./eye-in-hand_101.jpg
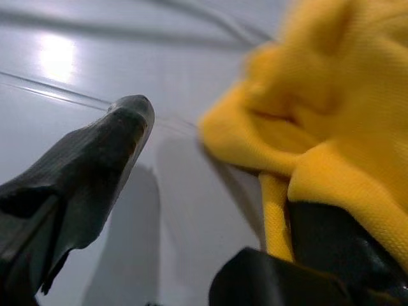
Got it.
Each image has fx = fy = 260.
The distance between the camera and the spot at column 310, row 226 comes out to 2.6in.
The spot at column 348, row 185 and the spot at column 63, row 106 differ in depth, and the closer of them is the spot at column 348, row 185.
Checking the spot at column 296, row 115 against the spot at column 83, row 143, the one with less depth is the spot at column 83, row 143.
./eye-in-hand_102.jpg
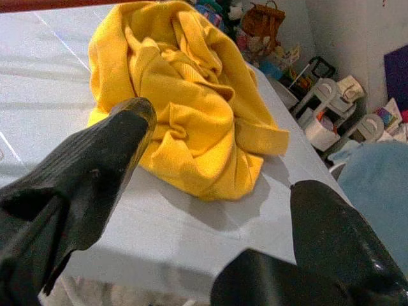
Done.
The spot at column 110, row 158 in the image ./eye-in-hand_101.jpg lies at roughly 2.4in from the camera.
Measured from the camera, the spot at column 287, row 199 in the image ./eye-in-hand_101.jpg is 3.2in away.
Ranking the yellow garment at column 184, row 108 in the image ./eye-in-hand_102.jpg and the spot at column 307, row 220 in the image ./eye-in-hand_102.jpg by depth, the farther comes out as the yellow garment at column 184, row 108 in the image ./eye-in-hand_102.jpg.
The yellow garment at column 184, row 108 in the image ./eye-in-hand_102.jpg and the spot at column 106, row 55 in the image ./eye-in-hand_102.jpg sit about 2.7in from each other.
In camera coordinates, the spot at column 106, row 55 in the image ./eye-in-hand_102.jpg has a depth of 7.3in.
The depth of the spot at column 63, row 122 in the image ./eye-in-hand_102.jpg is 8.1in.
